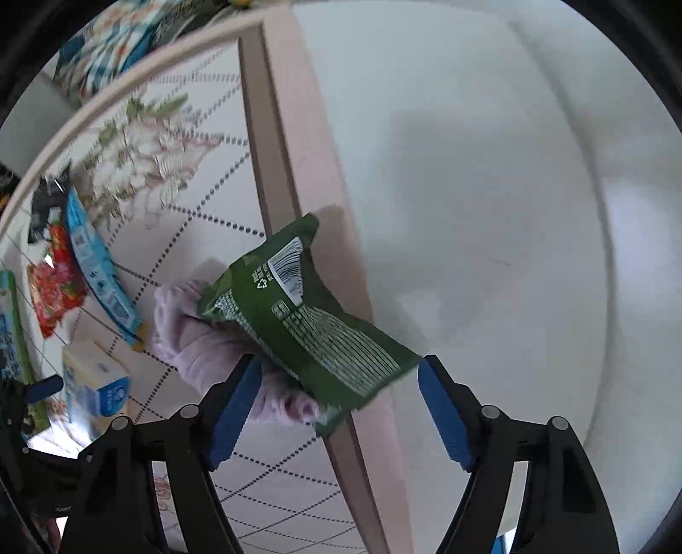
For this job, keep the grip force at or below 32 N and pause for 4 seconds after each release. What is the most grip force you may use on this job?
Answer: The grip force may be at most 32 N.
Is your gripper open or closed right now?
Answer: It is open.
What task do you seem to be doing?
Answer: Probably picking up or placing a green packet.
the green packet near 307,324 vs the spot at pixel 356,79, which is further away
Answer: The spot at pixel 356,79
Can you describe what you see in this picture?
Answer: A wide-angle view shows open black gripper fingers with blue pads around a green packet resting on a rolled pinkish-purple cloth, with several other packages on a patterned surface at the left and a plain white area at the right.
